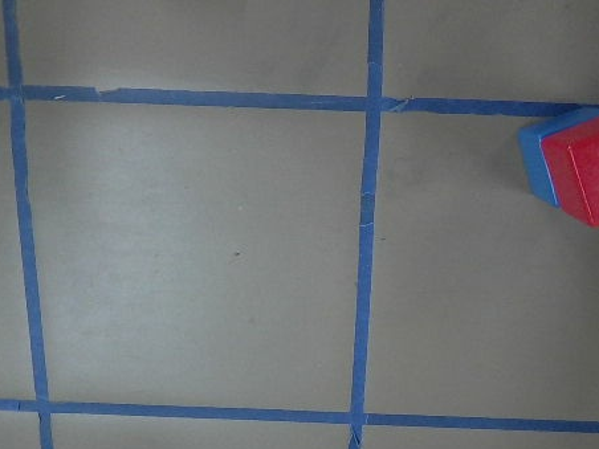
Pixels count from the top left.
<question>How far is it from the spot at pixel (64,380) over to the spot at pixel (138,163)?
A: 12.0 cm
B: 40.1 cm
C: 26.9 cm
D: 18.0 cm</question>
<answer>D</answer>
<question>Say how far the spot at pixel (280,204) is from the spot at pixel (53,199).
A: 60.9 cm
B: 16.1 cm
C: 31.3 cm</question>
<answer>B</answer>
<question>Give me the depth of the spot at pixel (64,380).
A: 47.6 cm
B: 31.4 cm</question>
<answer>A</answer>
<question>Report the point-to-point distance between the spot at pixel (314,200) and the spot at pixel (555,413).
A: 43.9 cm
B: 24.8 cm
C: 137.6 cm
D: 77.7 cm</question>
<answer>B</answer>
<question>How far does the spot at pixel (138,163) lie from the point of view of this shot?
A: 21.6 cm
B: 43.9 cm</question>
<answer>B</answer>
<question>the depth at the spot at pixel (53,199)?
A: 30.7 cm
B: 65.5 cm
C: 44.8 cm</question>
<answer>C</answer>
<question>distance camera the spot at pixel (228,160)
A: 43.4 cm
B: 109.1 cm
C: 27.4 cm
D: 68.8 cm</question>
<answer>A</answer>
